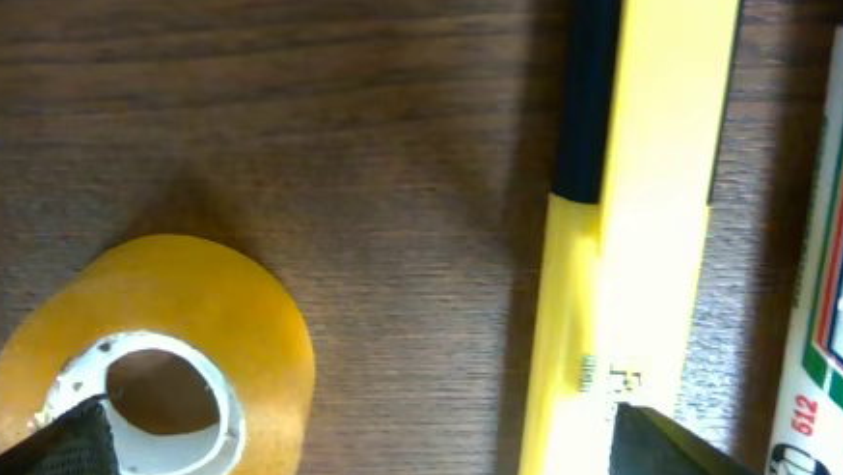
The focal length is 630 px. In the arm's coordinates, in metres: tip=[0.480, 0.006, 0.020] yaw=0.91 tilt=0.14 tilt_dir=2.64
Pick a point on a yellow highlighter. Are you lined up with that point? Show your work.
Yellow highlighter: pixel (654, 22)
Going straight down, the gripper lands at: (372, 343)
Offset right in the image ≈ 0.040 m
Offset up in the image ≈ 0.060 m
Image right, in the arm's axes = (cos(yaw), sin(yaw)) = (cos(0.91), sin(0.91)) = (0.614, 0.790)
Image up, in the arm's axes = (-sin(yaw), cos(yaw)) = (-0.790, 0.614)
Move = offset right × image right + offset up × image up = 0.040 × (0.614, 0.790) + 0.060 × (-0.790, 0.614) = (-0.023, 0.068) m
Goal = tip + move = (0.480, 0.006) + (-0.023, 0.068) = (0.457, 0.074) m
Distance to move = √((-0.023)² + 0.068²) = 0.072 m
Lined up (within 0.02 m)? 0.072 ≥ 0.02, so no
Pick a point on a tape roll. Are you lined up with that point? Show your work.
Tape roll: pixel (174, 296)
Going straight down, the gripper lands at: (372, 343)
Offset right in the image ≈ -0.032 m
Offset up in the image ≈ 0.017 m
Image right, in the arm's axes = (cos(yaw), sin(yaw)) = (cos(0.91), sin(0.91)) = (0.614, 0.790)
Image up, in the arm's axes = (-sin(yaw), cos(yaw)) = (-0.790, 0.614)
Move = offset right × image right + offset up × image up = -0.032 × (0.614, 0.790) + 0.017 × (-0.790, 0.614) = (-0.033, -0.015) m
Goal = tip + move = (0.480, 0.006) + (-0.033, -0.015) = (0.447, -0.009) m
Distance to move = √((-0.033)² + (-0.015)²) = 0.036 m
Lined up (within 0.02 m)? 0.036 ≥ 0.02, so no
